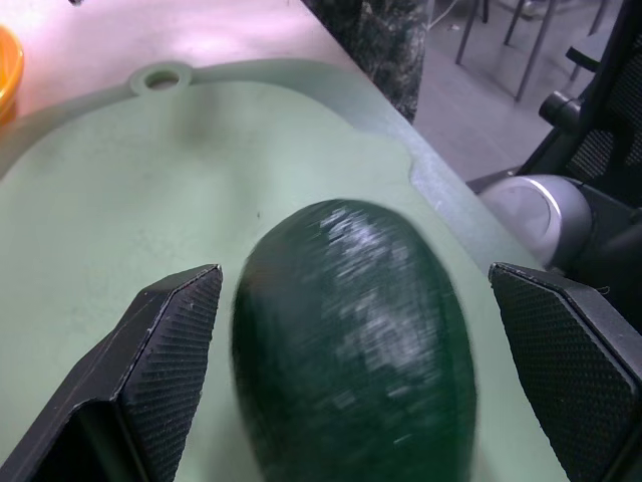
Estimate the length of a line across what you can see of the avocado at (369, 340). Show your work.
Real size ≈ 4.9 cm
Edge pixels: (232, 340), (467, 340)
Apparent size = 467 − 232 = 235 px
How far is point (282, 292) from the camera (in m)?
0.081
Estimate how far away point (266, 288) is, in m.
0.083
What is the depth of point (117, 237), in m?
0.152
